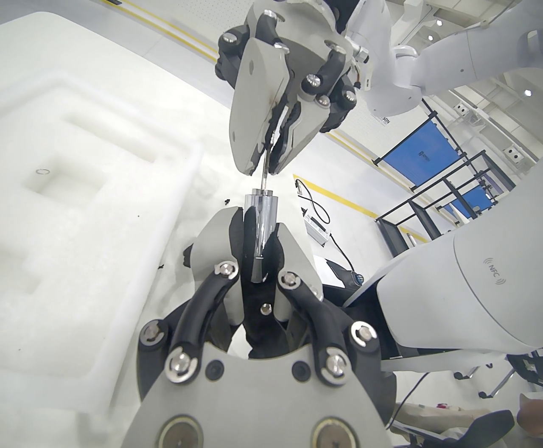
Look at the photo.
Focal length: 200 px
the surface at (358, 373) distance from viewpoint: 6.0 cm
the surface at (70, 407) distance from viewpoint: 10.2 cm
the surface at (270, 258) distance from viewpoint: 11.5 cm
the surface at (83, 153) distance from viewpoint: 19.8 cm
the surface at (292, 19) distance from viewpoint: 11.2 cm
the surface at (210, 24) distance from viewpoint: 224.6 cm
